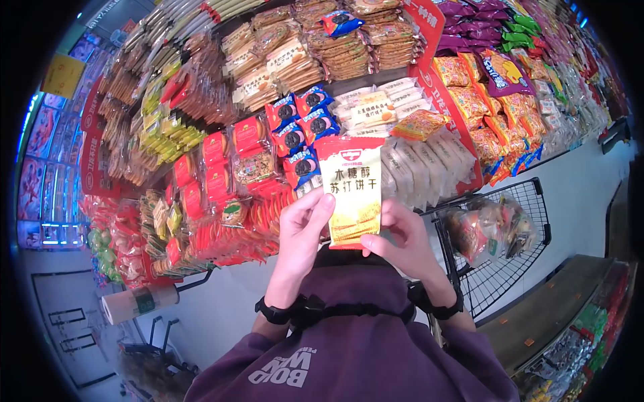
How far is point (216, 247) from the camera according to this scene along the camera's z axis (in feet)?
1.224

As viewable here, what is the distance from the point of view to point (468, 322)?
259 mm

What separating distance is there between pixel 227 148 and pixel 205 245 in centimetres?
21.0

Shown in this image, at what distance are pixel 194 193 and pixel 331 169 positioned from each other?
346mm

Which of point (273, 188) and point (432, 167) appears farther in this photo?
point (273, 188)

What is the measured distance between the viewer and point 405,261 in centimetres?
23.2

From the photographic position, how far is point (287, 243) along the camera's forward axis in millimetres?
235

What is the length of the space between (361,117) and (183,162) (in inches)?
15.54

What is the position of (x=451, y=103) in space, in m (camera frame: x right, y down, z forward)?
(0.214, -0.183, 0.285)

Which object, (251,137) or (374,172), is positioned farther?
(251,137)

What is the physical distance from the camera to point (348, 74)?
330 millimetres

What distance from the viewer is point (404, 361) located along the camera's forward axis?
183 mm

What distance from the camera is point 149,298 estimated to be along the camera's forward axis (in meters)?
0.377

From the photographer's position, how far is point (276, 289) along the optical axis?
0.258 metres

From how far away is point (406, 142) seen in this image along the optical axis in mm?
350

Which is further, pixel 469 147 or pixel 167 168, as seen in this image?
pixel 167 168

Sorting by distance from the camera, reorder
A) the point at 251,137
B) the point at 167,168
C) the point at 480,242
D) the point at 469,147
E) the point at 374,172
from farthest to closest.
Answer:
the point at 480,242, the point at 167,168, the point at 251,137, the point at 469,147, the point at 374,172

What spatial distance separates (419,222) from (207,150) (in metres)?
0.419

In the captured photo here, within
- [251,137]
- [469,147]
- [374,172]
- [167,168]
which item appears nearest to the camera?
[374,172]

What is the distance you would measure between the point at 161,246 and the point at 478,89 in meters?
0.869

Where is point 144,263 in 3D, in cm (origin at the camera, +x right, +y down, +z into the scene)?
(-53.9, 16.4, 39.9)

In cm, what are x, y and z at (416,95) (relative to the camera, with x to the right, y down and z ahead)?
(17.6, -22.8, 35.0)

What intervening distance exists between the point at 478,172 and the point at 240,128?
1.484 feet
